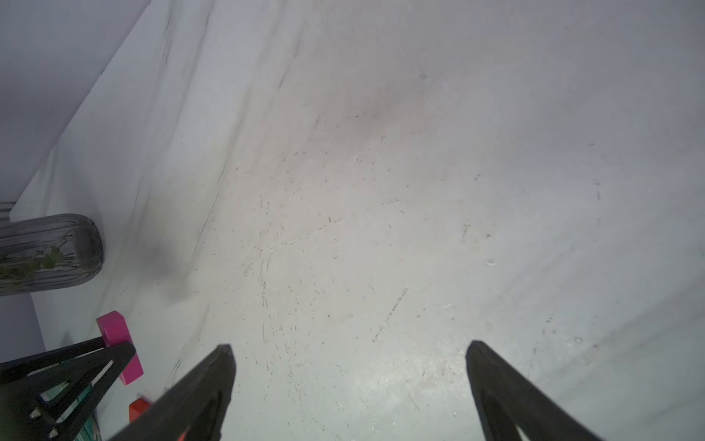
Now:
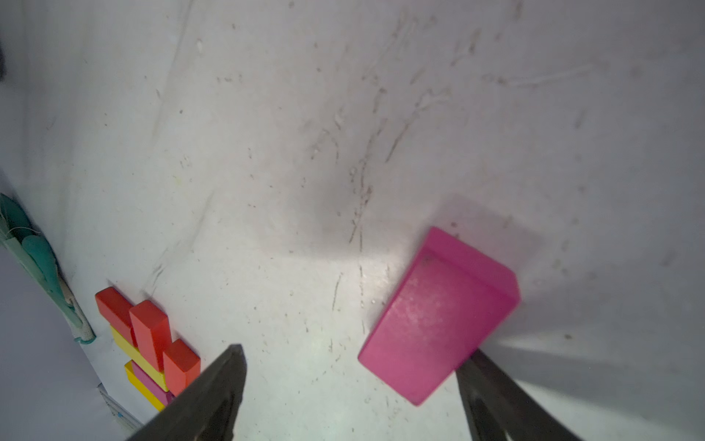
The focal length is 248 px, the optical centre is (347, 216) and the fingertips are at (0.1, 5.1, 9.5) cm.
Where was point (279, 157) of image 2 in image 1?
[235, 278]
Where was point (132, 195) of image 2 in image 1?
[167, 318]
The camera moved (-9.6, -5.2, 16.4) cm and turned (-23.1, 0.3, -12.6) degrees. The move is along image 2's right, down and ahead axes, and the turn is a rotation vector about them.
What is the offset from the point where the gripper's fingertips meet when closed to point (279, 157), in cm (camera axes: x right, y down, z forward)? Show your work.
Same point in image 1: (235, 278)
Lens distortion: small
Without the rotation = (235, 278) rotated by (23.1, -0.3, 12.6) degrees = (233, 151)
Parallax in x = 233 - 279 = -46 px
Pixels from centre = 233 - 347 = -114 px
Depth = (focal length * move right - pixels from centre * move ahead) / parallax = (248 * (-9.6) - (-114) * 16.4) / (-46) = (-2380.8 - (-1869.6)) / (-46) = -511.2 / (-46) = 11.1 cm
Right of the camera ≈ -3.1 cm
Down from the camera ≈ -2.5 cm
From the fingertips = (right, down, depth) - fingertips = (-3.1, -2.5, 11.1) - (0.1, 5.1, 9.5) = (-3.2, -7.6, 1.6) cm
Would the fingertips close on that exact spot? no
